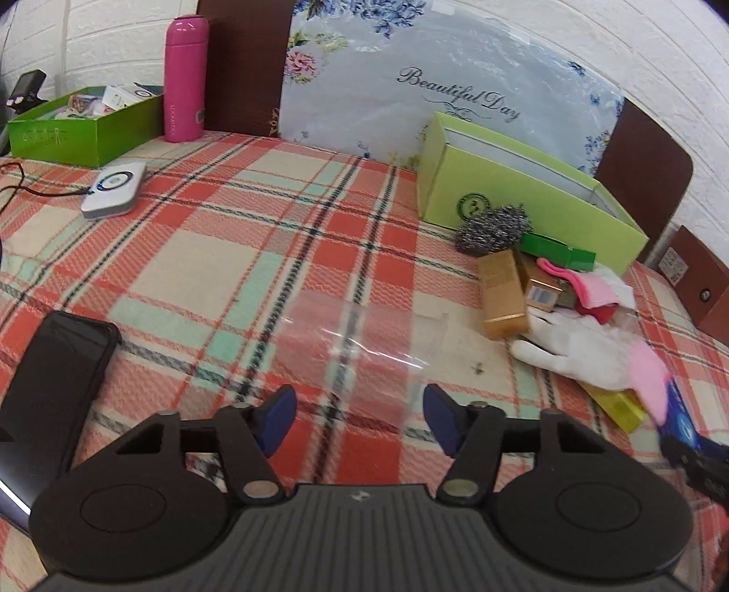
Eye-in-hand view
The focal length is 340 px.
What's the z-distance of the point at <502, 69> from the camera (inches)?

It's about 13.3 inches away.

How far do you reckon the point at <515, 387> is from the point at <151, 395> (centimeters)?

Somewhere around 23.3 centimeters.

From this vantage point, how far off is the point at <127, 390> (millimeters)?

Maybe 155 millimeters.

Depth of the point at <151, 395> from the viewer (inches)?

I'd say 6.2 inches.

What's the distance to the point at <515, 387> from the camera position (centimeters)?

I'd estimate 21.7 centimeters.

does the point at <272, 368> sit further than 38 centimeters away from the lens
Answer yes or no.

No.

